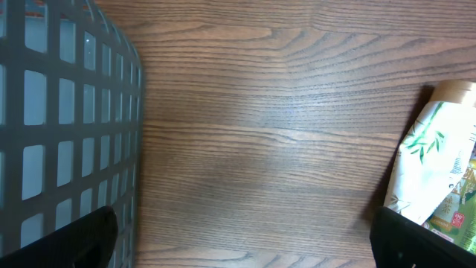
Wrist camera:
How do I get my jaws over to the green packet? Need all three directions.
1) left by 23.9 cm / up by 13.2 cm / forward by 12.9 cm
2) right by 23.9 cm / up by 13.2 cm / forward by 12.9 cm
3) right by 23.9 cm / down by 13.2 cm / forward by 12.9 cm
4) left by 23.9 cm / down by 13.2 cm / forward by 12.9 cm
3) right by 23.9 cm / down by 13.2 cm / forward by 12.9 cm
